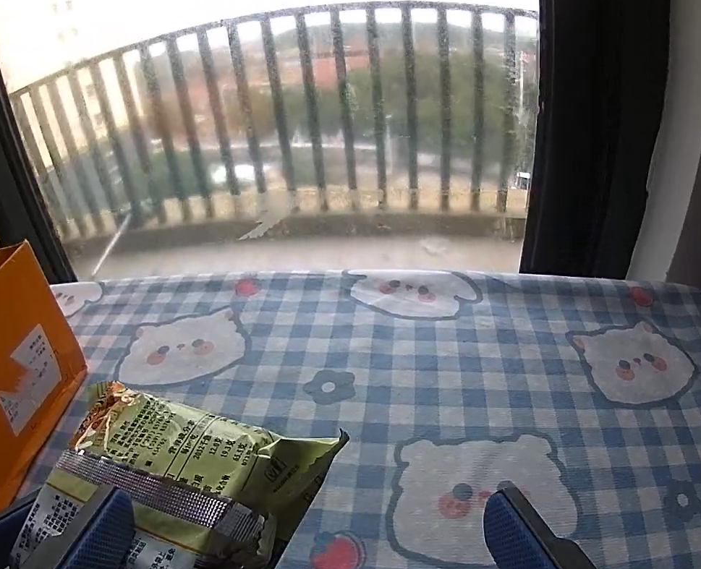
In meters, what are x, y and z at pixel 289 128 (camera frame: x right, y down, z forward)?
(-0.070, -0.191, 0.514)

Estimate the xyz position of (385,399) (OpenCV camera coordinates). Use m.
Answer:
(0.021, 0.066, 0.254)

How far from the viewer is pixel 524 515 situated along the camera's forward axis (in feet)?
0.28

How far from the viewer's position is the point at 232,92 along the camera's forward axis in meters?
0.49

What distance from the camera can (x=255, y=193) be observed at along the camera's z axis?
0.57 meters

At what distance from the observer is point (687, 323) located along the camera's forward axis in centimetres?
29.4

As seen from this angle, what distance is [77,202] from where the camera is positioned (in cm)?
57.6

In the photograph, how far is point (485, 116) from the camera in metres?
0.48

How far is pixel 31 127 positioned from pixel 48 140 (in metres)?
0.04

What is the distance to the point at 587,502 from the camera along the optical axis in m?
0.19

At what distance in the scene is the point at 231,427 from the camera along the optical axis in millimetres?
120

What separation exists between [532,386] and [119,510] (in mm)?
239

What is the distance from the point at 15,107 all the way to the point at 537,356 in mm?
703

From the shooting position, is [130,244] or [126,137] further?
[130,244]

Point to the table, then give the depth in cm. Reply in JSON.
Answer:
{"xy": [527, 377], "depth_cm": 26.2}

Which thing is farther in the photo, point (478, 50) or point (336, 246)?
point (336, 246)

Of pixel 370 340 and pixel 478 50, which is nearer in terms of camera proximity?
pixel 370 340

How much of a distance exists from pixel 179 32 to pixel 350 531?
0.53 meters
